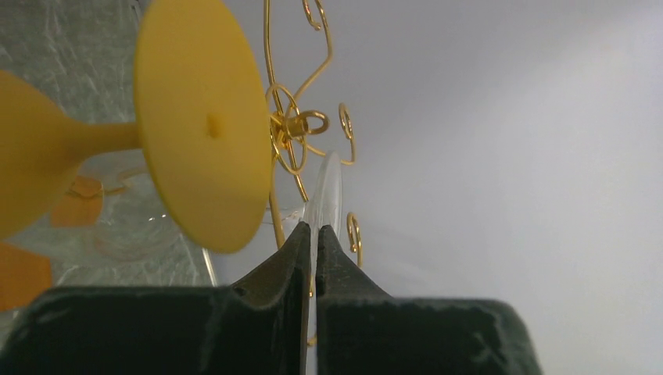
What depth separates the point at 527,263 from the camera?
530mm

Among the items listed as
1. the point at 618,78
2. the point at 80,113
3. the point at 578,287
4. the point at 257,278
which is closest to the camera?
the point at 257,278

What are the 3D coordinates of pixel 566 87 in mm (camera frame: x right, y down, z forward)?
(325, -140, 460)

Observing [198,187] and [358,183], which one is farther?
[358,183]

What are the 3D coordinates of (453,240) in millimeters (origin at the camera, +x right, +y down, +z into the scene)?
(201, 83, 550)

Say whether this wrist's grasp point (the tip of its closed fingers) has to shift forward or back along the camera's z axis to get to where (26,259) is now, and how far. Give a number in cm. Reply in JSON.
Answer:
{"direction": "forward", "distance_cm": 17.2}

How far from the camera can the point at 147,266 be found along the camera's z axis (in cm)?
48.3

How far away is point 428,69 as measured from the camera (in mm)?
495

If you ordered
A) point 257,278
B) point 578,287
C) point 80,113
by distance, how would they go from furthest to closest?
point 578,287
point 80,113
point 257,278

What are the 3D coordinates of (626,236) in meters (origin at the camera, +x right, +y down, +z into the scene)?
(0.432, 0.068, 0.487)

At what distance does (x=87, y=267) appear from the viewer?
402mm

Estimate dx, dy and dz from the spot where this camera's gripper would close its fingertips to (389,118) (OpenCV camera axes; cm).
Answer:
(9.8, -12.8, 37.7)

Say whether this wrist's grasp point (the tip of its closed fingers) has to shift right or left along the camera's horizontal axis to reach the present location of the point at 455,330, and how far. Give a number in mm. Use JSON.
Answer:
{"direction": "right", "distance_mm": 18}

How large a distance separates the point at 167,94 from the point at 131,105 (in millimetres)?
489

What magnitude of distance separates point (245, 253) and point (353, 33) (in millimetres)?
437

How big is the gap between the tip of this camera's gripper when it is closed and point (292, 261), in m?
0.052

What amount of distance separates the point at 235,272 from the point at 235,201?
598 mm

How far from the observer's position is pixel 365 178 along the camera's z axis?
559 mm

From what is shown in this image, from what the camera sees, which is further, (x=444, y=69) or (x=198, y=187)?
(x=444, y=69)

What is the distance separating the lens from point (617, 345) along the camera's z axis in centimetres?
52.8

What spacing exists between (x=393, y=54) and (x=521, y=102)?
196mm

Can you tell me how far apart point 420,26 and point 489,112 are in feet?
0.524

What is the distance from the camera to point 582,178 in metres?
0.482

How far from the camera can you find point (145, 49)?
0.079 meters

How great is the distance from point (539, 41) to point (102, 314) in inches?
22.16

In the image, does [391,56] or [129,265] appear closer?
[129,265]

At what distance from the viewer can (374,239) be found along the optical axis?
583mm
